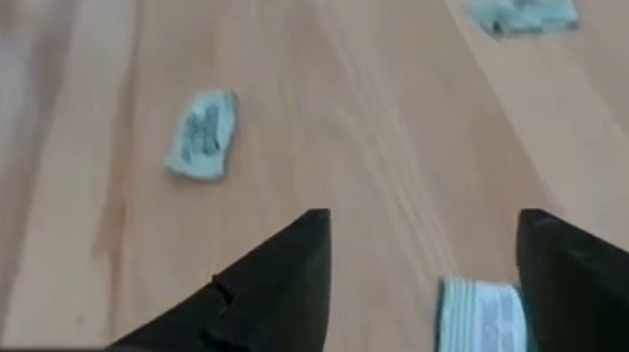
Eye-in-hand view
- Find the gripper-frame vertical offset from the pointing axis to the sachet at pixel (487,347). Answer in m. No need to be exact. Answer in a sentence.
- The gripper's vertical error to the sachet at pixel (487,347), expressed in its own frame, is 0.09 meters down.
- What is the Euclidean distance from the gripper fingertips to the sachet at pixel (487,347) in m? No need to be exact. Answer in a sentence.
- The sachet at pixel (487,347) lies roughly 0.12 meters from the fingertips.
